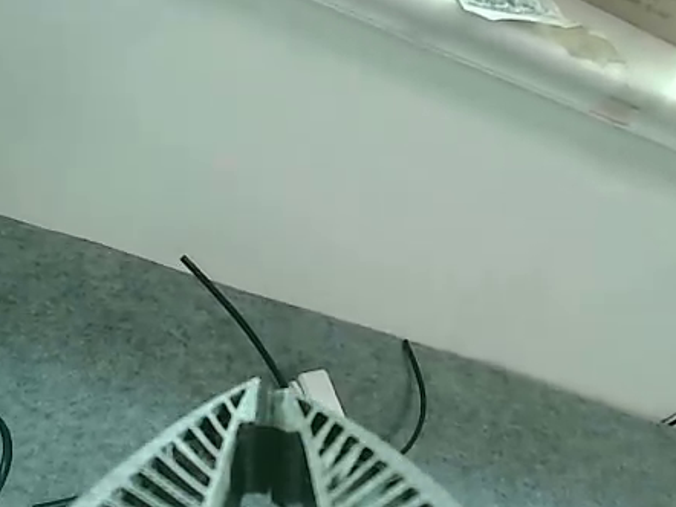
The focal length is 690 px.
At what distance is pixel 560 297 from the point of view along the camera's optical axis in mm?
492

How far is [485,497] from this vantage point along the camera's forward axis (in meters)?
0.471

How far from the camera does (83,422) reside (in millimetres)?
402

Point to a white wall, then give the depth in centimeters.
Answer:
(126,127), 41.0 centimeters

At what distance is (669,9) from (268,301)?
313 mm

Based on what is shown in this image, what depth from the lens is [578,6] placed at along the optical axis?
1.213 ft

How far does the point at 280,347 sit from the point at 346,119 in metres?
0.178

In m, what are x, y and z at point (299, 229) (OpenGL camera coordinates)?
(-0.026, 0.016, -0.462)

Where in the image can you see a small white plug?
(320, 388)

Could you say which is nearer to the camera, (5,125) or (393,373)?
(5,125)

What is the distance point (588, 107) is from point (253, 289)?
0.265 metres

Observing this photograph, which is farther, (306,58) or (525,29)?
(306,58)

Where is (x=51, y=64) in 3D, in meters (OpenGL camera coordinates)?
(-0.158, 0.104, -0.381)

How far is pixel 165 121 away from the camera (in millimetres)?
404

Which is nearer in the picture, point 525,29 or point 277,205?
point 525,29

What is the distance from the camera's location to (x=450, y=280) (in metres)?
0.488

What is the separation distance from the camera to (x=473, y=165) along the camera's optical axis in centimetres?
41.2

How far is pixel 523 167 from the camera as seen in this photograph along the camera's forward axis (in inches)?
16.13

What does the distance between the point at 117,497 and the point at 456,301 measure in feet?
1.377
